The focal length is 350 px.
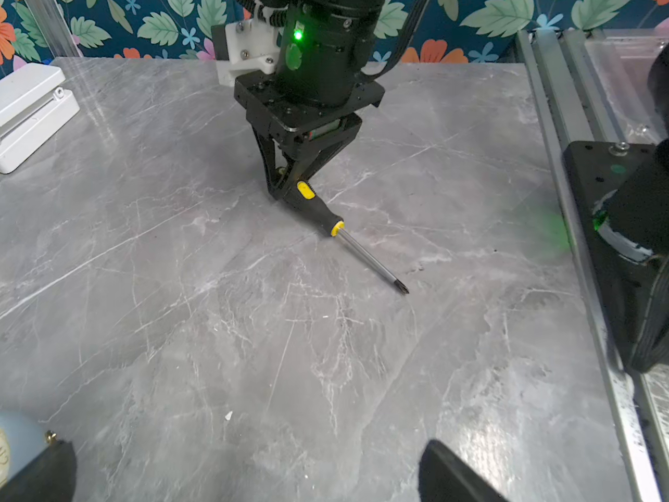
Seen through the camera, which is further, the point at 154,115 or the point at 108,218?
the point at 154,115

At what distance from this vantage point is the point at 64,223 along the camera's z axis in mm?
314

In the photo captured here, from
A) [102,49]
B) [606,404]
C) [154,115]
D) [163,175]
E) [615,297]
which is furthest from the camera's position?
[102,49]

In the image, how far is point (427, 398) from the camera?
0.820ft

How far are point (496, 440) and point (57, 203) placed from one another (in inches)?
17.42

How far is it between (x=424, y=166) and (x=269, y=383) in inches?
10.01

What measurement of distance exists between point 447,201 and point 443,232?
0.121 feet

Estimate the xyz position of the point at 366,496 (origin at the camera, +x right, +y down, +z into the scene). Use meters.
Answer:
(0.016, 0.135, 0.212)

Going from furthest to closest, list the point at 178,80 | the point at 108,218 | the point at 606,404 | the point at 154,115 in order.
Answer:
the point at 178,80
the point at 154,115
the point at 108,218
the point at 606,404

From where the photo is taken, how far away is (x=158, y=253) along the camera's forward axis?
0.987 ft

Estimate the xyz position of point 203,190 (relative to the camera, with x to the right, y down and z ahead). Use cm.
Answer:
(-14.0, -6.1, 35.2)

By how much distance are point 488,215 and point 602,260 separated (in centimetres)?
8.0

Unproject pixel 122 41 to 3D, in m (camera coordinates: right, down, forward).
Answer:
(-0.355, -0.331, 0.527)

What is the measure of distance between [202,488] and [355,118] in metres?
0.264

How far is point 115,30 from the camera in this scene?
0.516m

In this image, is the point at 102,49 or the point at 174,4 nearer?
the point at 174,4

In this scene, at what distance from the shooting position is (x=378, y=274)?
30.5 centimetres

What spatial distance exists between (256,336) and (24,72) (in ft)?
1.506

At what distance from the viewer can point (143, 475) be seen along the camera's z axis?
0.656ft

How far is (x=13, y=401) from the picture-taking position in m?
0.212

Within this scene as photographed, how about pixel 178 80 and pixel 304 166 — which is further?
pixel 178 80

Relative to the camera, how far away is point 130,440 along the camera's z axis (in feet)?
0.689

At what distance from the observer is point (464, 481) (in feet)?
0.271
